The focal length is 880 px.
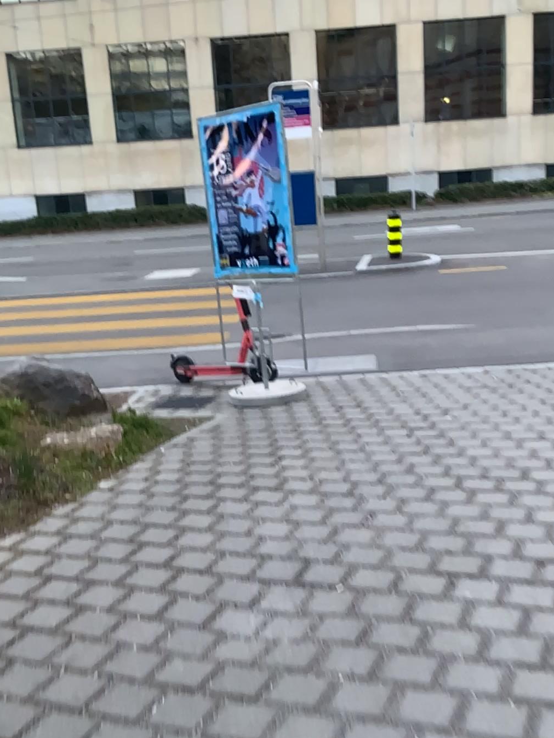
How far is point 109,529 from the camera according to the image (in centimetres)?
417

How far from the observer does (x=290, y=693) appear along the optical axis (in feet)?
8.78

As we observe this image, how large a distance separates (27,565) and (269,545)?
105 cm

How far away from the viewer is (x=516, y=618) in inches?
119

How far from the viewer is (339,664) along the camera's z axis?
2.82 m

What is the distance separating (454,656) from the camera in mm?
2804

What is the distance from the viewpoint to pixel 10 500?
4.47m

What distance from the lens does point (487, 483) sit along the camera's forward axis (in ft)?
14.5

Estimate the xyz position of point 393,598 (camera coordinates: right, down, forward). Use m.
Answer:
(0.43, 0.86, 3.25)

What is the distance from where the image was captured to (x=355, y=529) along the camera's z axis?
398cm

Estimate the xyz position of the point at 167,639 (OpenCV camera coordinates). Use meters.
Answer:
(-0.38, 0.95, 3.07)

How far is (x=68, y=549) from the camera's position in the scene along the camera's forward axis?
3.93 meters

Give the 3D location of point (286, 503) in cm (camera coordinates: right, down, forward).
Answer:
(5, 68, 437)
